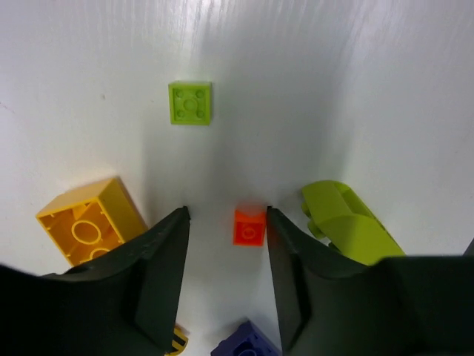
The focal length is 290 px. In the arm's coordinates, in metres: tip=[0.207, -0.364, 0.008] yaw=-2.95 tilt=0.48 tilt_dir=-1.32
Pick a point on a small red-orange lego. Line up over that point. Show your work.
Small red-orange lego: pixel (249, 226)
Going straight down, the gripper lands at: (226, 213)
Offset right in the picture ≈ 0.011 m
Offset up in the picture ≈ -0.004 m
Picture right, in the arm's axes = (cos(yaw), sin(yaw)) = (cos(-2.95), sin(-2.95)) = (-0.982, -0.190)
Picture up, in the arm's axes = (-sin(yaw), cos(yaw)) = (0.190, -0.982)
Move = offset right · picture right + offset up · picture up = 0.011 · (-0.982, -0.190) + (-0.004) · (0.190, -0.982) = (-0.012, 0.002) m
Target = tip + move = (0.207, -0.364) + (-0.012, 0.002) = (0.195, -0.362) m
Distance to move = √((-0.012)² + 0.002²) = 0.012 m
Already lined up (within 0.02 m)? 0.012 < 0.02, so yes
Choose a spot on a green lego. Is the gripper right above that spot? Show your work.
Green lego: pixel (189, 98)
Going straight down, the gripper lands at: (226, 213)
Offset right in the picture ≈ -0.012 m
Offset up in the picture ≈ 0.059 m
Picture right, in the arm's axes = (cos(yaw), sin(yaw)) = (cos(-2.95), sin(-2.95)) = (-0.982, -0.190)
Picture up, in the arm's axes = (-sin(yaw), cos(yaw)) = (0.190, -0.982)
Move = offset right · picture right + offset up · picture up = -0.012 · (-0.982, -0.190) + 0.059 · (0.190, -0.982) = (0.023, -0.056) m
Target = tip + move = (0.207, -0.364) + (0.023, -0.056) = (0.230, -0.420) m
Distance to move = √(0.023² + (-0.056)²) = 0.061 m
Lined up (within 0.02 m)? 0.061 ≥ 0.02, so no
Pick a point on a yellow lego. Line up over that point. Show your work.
Yellow lego: pixel (91, 219)
Going straight down, the gripper lands at: (226, 213)
Offset right in the picture ≈ -0.058 m
Offset up in the picture ≈ 0.009 m (as if seen from straight overhead; perspective puts the point's pixel below the landing spot)
Picture right, in the arm's axes = (cos(yaw), sin(yaw)) = (cos(-2.95), sin(-2.95)) = (-0.982, -0.190)
Picture up, in the arm's axes = (-sin(yaw), cos(yaw)) = (0.190, -0.982)
Move = offset right · picture right + offset up · picture up = -0.058 · (-0.982, -0.190) + 0.009 · (0.190, -0.982) = (0.059, 0.002) m
Target = tip + move = (0.207, -0.364) + (0.059, 0.002) = (0.266, -0.362) m
Distance to move = √(0.059² + 0.002²) = 0.059 m
Already lined up (within 0.02 m)? 0.059 ≥ 0.02, so no
